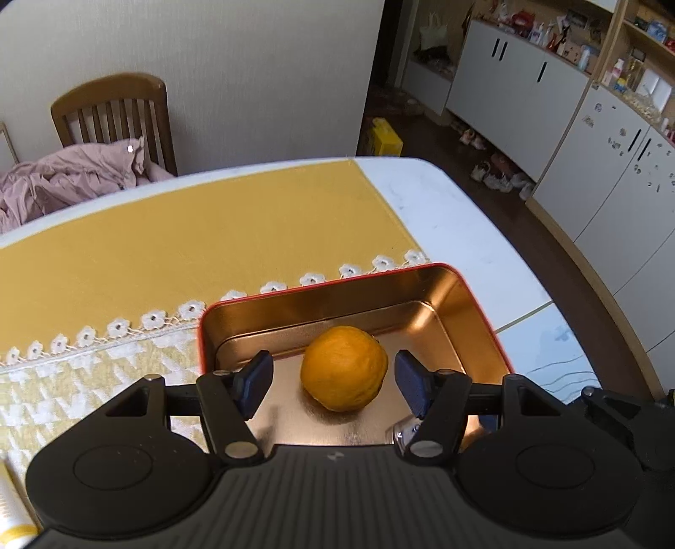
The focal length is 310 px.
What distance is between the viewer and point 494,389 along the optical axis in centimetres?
9.0

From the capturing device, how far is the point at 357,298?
8.85 inches

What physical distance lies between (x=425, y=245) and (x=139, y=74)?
0.794 m

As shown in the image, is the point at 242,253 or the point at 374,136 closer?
the point at 242,253

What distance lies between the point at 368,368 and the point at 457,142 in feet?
7.831

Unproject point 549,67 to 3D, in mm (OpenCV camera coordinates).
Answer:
(1241, -1233, 1182)

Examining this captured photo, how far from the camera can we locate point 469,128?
2082mm

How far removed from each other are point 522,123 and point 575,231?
29.41 inches

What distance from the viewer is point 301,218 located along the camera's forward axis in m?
0.320

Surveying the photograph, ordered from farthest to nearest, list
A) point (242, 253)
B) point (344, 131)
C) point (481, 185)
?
point (481, 185) → point (344, 131) → point (242, 253)

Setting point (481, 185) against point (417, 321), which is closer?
point (417, 321)

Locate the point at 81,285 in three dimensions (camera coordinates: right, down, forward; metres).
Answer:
(-0.249, 0.004, 0.236)

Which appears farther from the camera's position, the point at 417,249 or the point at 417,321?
the point at 417,249

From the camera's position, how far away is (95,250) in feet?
0.861

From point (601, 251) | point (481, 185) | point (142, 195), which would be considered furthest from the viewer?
point (481, 185)

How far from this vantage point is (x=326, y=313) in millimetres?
230

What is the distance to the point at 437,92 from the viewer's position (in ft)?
6.988

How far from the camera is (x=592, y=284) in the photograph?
1.386 m

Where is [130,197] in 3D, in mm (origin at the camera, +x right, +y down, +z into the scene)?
(-245, -101, 313)

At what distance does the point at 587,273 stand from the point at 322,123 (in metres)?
1.655

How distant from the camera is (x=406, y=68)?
233.8 cm

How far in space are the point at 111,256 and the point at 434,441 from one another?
1.063 feet

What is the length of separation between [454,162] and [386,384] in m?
2.029
